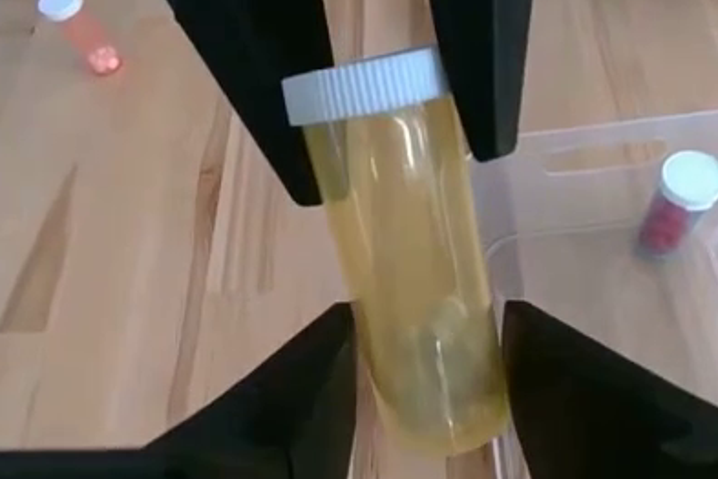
Q1. In a mirror-image copy of this picture, where would the red bottle at (x=671, y=207) be relative to the white cap at (x=362, y=86): right or left?
A1. Left.

Q2. Putting the red bottle at (x=671, y=207) and the white cap at (x=362, y=86) in a lunchbox without changing their sideways order in the image, on which side does the white cap at (x=362, y=86) end up: left or right?
A2. Left.

Q3. When handing tools across in bottom-to-top image order, which of the red bottle at (x=671, y=207) or the white cap at (x=362, y=86) passes over last?
A3. The white cap.

